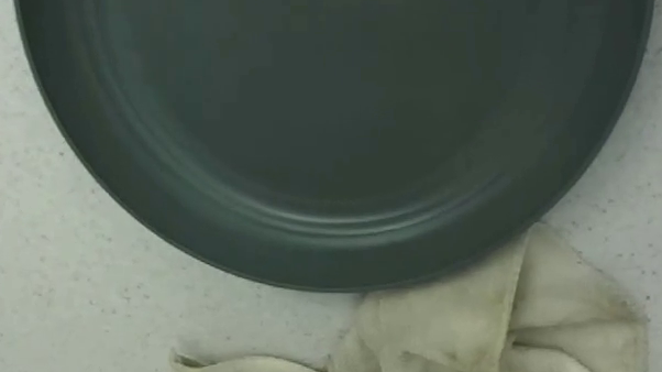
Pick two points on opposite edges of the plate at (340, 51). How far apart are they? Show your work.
Physical size: about 24.5 cm
Edges: (44, 101), (627, 101)
Apparent size = 627 - 44 = 583 px
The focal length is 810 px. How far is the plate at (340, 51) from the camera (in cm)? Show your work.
Distance from the camera = focal length * physical size / apparent size = 810 * 24.5 / 583 = 34.0 cm
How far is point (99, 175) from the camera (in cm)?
37.0
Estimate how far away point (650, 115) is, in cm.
34.8
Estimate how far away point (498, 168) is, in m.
0.353
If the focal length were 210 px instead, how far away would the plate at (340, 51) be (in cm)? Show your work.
Distance from the camera = focal length * physical size / apparent size = 210 * 24.5 / 583 = 8.8 cm
